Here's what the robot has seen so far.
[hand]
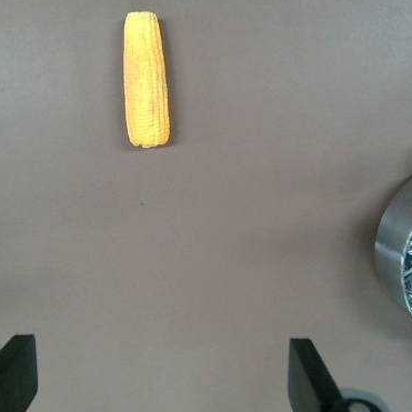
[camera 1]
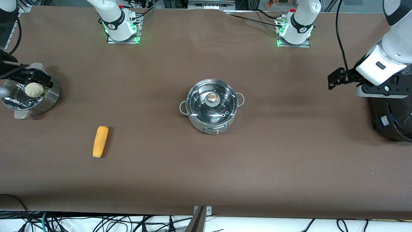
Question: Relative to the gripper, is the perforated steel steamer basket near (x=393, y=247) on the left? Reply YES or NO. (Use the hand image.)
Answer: NO.

